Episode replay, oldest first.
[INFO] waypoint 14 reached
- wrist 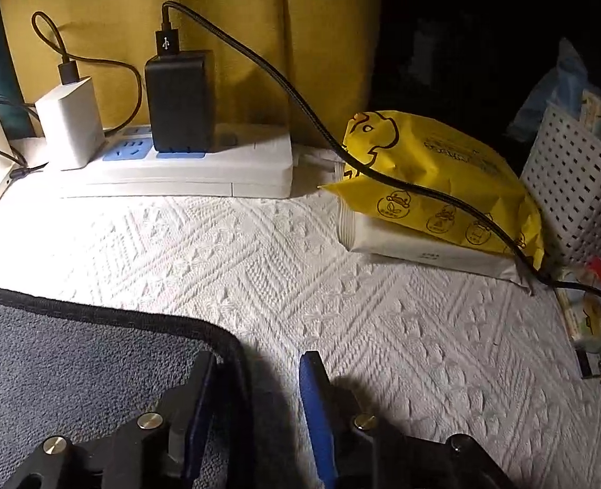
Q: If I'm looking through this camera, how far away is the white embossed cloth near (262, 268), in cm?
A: About 17.3 centimeters.
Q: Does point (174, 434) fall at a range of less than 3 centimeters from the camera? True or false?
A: False.
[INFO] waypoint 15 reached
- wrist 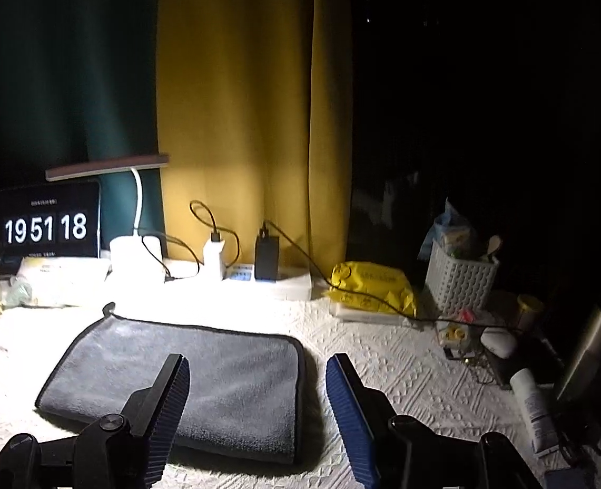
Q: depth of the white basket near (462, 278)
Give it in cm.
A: About 46.2 centimeters.
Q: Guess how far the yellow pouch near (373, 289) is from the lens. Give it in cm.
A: About 46.3 centimeters.
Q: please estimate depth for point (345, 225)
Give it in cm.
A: About 55.1 centimeters.
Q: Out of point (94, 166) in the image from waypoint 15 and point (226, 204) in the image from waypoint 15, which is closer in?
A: Point (94, 166) in the image from waypoint 15.
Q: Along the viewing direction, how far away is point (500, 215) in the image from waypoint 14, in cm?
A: About 15.8 centimeters.
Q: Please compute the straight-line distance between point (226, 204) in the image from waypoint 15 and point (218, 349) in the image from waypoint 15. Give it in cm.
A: About 25.4 centimeters.
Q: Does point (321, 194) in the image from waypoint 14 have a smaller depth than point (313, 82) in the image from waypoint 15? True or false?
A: True.
